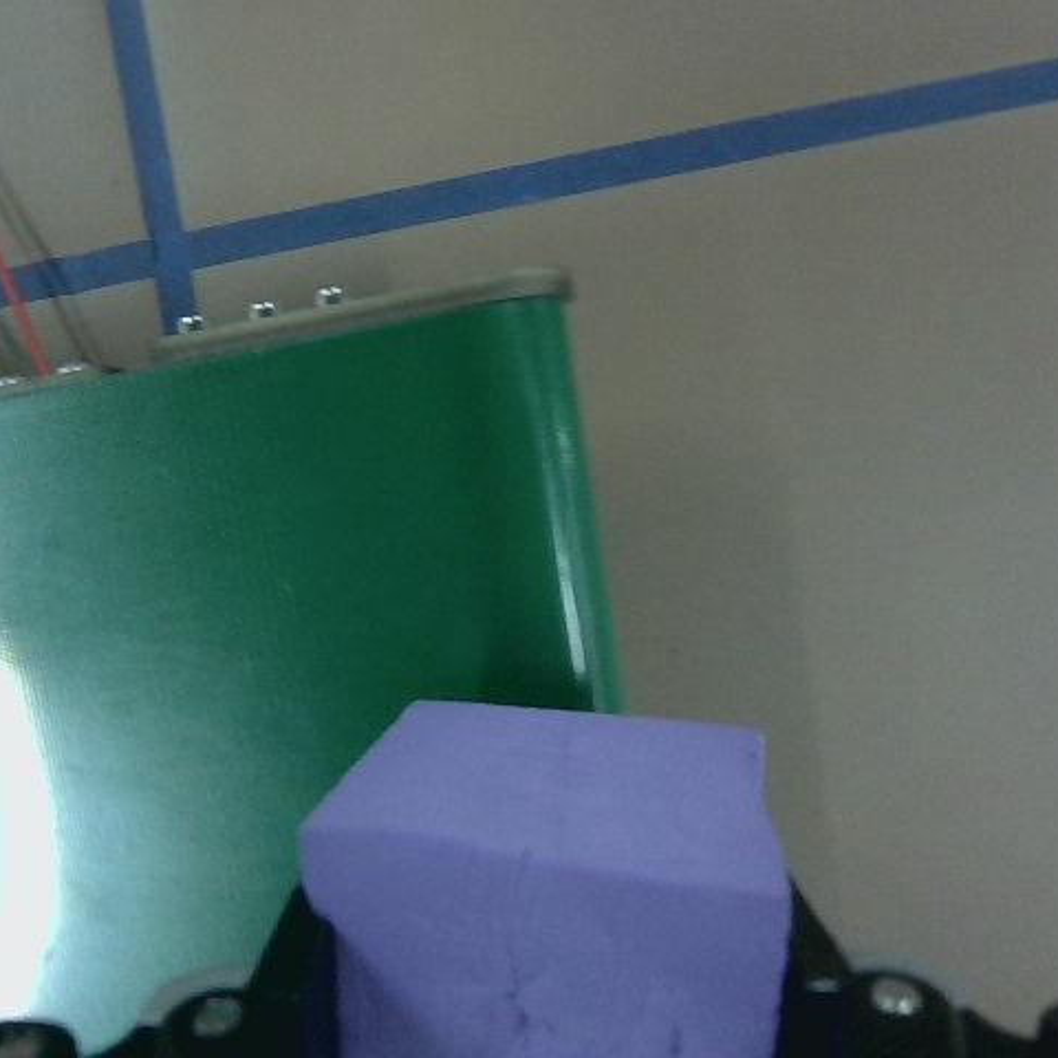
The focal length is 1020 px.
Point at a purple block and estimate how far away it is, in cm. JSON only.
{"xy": [549, 882], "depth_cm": 12.6}
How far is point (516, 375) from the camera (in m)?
0.192
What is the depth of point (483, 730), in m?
0.162
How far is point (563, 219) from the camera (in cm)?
25.7
